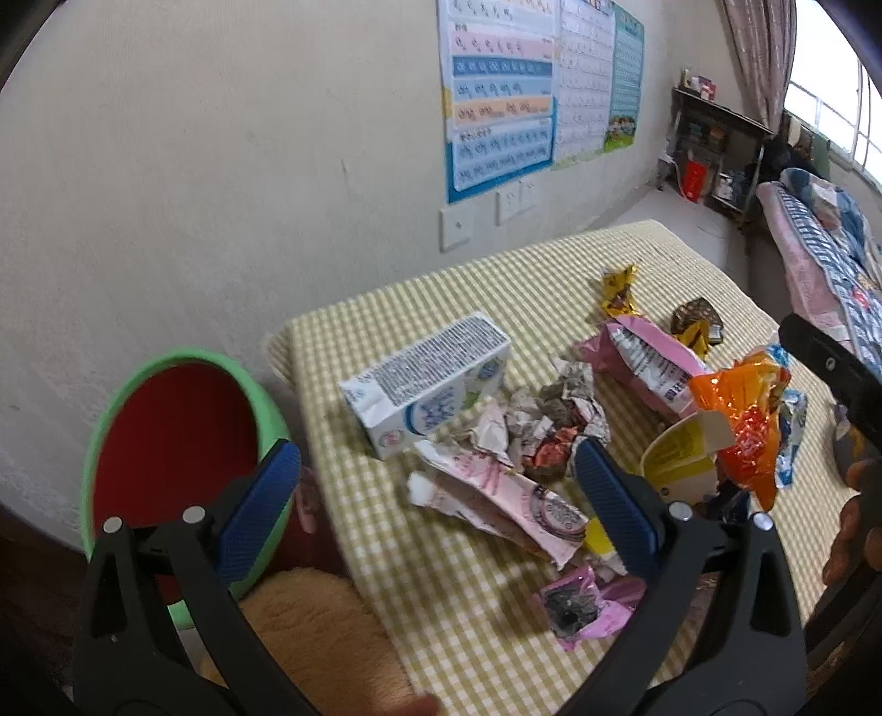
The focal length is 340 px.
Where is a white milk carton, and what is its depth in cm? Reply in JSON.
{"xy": [439, 376], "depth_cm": 20.5}
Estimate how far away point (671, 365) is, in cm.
18.9
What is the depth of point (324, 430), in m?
0.235
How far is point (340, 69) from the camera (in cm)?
31.3
